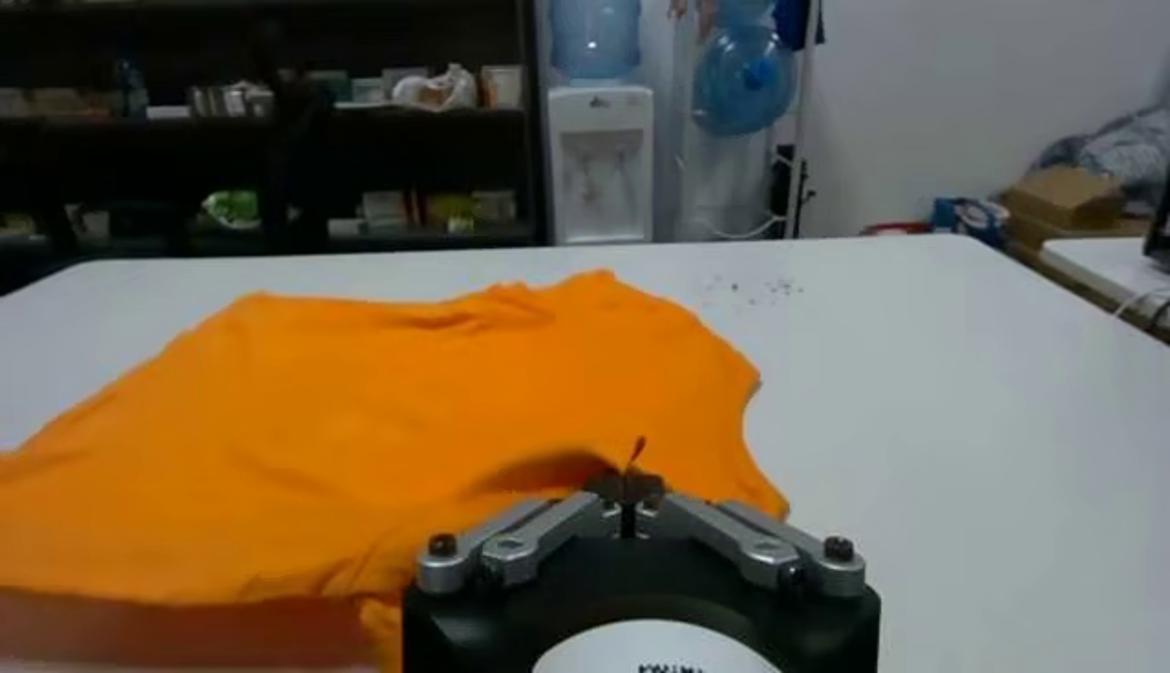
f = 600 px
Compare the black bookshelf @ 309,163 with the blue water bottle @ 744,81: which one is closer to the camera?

the black bookshelf

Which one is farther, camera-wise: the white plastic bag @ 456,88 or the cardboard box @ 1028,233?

the cardboard box

